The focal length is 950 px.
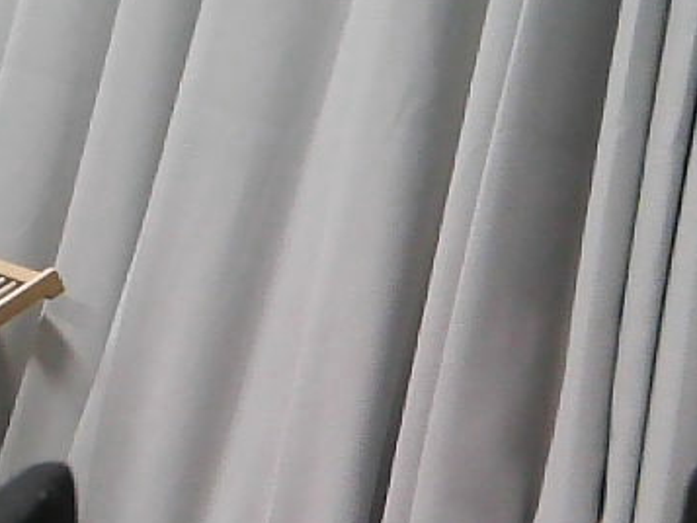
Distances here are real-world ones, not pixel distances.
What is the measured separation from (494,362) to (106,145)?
18.46 inches

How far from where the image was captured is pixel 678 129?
0.57 meters

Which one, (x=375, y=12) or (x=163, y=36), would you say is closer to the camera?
(x=375, y=12)

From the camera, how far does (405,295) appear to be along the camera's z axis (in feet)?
2.37

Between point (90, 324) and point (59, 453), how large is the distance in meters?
0.13

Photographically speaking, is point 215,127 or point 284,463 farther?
point 215,127

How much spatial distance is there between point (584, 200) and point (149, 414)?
432 mm

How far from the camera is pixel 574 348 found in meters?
0.59

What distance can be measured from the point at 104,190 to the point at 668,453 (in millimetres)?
596

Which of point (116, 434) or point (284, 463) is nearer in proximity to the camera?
point (284, 463)

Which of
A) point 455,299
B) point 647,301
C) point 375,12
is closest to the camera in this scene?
point 647,301

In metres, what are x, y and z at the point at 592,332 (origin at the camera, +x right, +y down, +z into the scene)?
(0.151, 0.044, 0.583)

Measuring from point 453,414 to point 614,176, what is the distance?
190 millimetres

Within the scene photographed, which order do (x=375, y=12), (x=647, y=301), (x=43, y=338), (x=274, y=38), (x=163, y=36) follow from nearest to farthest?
(x=647, y=301), (x=375, y=12), (x=274, y=38), (x=163, y=36), (x=43, y=338)

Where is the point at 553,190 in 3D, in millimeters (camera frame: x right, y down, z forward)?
(142, -49, 654)

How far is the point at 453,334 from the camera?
0.65 m

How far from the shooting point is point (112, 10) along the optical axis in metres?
1.01

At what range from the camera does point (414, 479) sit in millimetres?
659

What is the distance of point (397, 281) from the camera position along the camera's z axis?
719mm

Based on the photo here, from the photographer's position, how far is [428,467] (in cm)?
64.7

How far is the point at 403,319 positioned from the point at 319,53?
263mm

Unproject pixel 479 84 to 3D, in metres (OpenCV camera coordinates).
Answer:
(0.092, -0.125, 0.672)

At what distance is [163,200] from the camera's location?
870 millimetres
